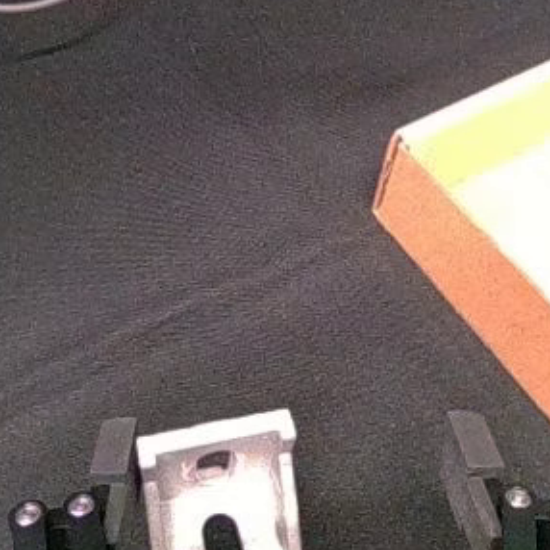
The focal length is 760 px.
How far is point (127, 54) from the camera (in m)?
0.30
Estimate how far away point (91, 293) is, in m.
0.23
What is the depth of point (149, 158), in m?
0.27
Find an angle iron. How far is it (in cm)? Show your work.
Location: (214, 506)
Opposite edges: (147, 526), (297, 501)
Size in pixels = √((297 − 147)² + (526 − 501)²) = 152 px
True size ≈ 3.6 cm
Depth = focal length × true size ÷ size in pixels = 760 × 3.6 ÷ 152 = 18.0 cm
